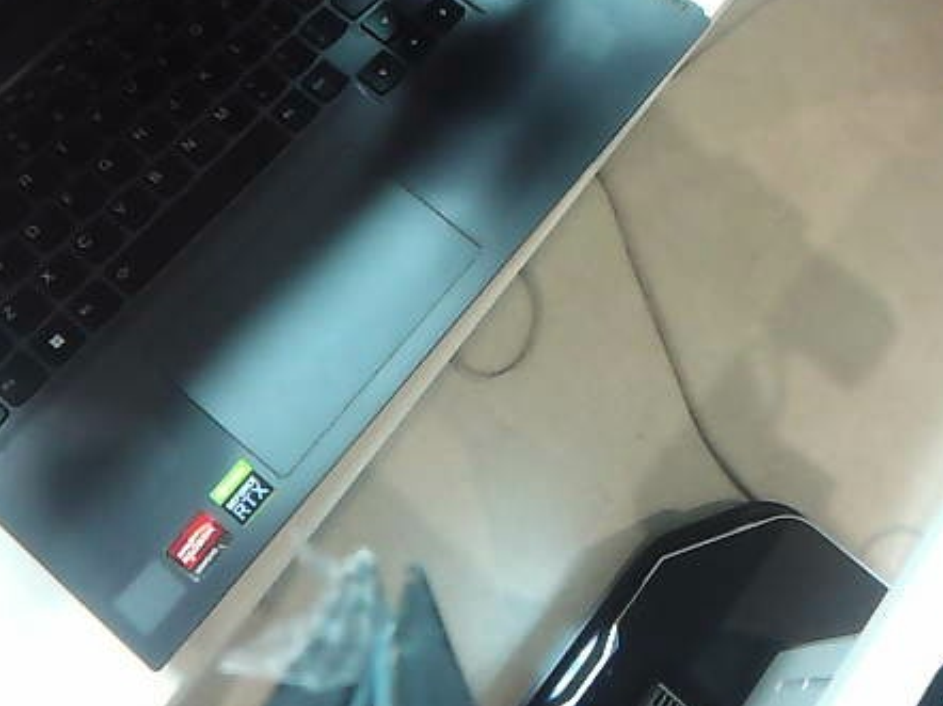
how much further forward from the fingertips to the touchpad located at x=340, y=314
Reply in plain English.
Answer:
256 mm from the fingertips.
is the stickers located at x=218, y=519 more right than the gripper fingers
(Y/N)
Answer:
N.
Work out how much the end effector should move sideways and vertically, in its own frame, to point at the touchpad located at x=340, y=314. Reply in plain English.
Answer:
Shift 49 mm left and 146 mm down.
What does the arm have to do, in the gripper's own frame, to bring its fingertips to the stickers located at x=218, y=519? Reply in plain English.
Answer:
You'd move 89 mm left, 194 mm down and 193 mm forward.
